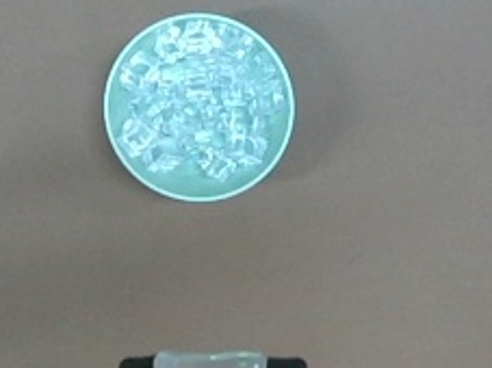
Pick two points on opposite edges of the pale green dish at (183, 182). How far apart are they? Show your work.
True size ≈ 13.4 cm
Edge pixels: (105, 107), (293, 107)
Apparent size = 293 - 105 = 188 px
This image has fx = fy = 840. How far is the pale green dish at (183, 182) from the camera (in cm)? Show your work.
Depth = focal length × true size / apparent size = 840 × 13.4 / 188 = 59.9 cm
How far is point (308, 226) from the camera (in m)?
0.657
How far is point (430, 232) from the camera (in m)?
0.658
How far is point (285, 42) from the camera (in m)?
0.639
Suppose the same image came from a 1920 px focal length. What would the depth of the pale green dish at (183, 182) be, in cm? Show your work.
Depth = focal length × true size / apparent size = 1920 × 13.4 / 188 = 136.9 cm
